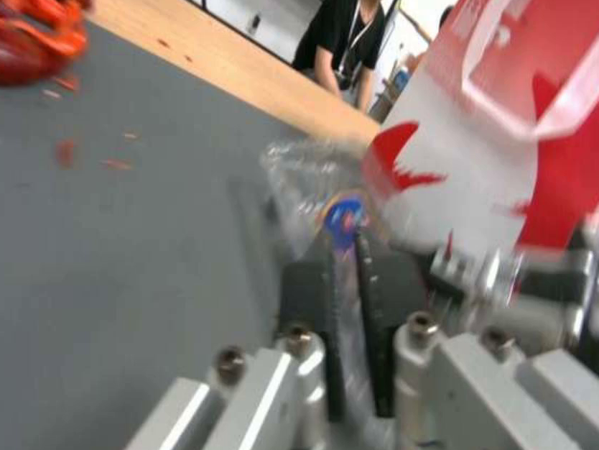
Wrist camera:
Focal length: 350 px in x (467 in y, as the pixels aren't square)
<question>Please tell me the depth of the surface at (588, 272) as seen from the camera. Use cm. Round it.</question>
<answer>18 centimetres, roughly.</answer>
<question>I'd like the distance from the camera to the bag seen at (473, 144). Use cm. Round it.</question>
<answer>Approximately 37 centimetres.</answer>
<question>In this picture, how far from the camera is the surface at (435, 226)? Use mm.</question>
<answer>Approximately 399 millimetres.</answer>
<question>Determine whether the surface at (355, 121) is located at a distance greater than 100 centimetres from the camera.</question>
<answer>no</answer>
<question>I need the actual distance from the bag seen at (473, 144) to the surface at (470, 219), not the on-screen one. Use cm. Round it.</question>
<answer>About 6 centimetres apart.</answer>
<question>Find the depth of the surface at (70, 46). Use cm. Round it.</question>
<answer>Roughly 25 centimetres.</answer>
